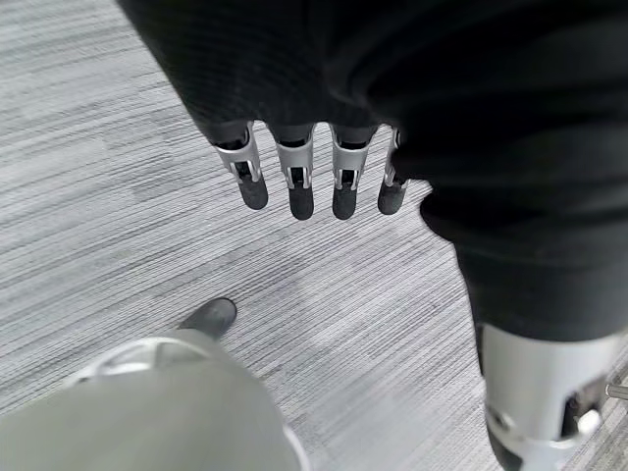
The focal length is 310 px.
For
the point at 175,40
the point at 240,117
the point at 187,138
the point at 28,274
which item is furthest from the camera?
the point at 187,138

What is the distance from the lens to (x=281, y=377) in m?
0.560

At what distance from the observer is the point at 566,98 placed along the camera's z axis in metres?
0.045

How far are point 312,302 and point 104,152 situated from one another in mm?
466

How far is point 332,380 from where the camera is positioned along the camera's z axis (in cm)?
58.6

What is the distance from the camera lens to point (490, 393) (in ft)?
0.270

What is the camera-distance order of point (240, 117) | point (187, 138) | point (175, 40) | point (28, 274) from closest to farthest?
point (175, 40)
point (240, 117)
point (28, 274)
point (187, 138)

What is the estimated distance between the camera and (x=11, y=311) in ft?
1.566

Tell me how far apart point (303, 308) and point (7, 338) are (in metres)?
0.467

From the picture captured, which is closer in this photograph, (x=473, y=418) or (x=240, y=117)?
(x=240, y=117)

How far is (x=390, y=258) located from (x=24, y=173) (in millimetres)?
684

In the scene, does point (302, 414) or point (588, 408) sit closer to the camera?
point (588, 408)

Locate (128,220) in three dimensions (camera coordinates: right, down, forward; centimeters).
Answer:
(-33.8, -5.8, 54.0)

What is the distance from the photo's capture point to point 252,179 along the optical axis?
153 millimetres

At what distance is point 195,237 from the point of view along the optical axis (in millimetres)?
564

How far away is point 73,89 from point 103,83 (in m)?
0.052

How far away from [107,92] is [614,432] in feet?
4.413

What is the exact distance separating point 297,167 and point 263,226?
0.464 m

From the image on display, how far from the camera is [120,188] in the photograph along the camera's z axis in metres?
0.547

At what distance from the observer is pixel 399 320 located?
0.638 m

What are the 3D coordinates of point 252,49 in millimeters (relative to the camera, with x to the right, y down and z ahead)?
(-14, -42, 63)

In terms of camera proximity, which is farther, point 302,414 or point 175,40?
point 302,414

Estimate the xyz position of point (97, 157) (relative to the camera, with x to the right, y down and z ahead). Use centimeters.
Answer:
(-39.7, -17.1, 54.9)
